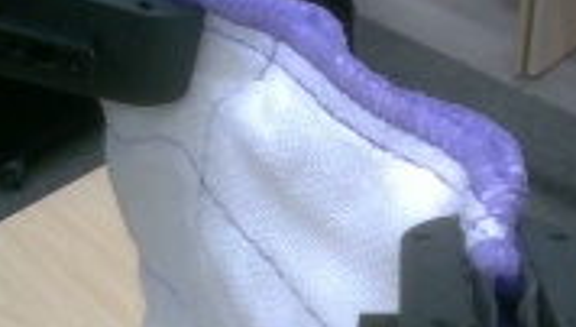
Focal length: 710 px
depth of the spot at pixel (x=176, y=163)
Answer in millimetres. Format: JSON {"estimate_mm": 146}
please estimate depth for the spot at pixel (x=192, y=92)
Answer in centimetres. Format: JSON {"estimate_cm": 15}
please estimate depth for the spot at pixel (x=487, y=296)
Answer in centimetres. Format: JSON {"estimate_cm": 8}
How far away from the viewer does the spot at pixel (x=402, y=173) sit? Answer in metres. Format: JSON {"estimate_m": 0.11}
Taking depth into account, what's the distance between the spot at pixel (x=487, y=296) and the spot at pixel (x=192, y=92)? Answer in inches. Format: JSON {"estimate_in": 3}
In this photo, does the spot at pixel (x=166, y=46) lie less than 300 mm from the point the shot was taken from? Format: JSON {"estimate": true}
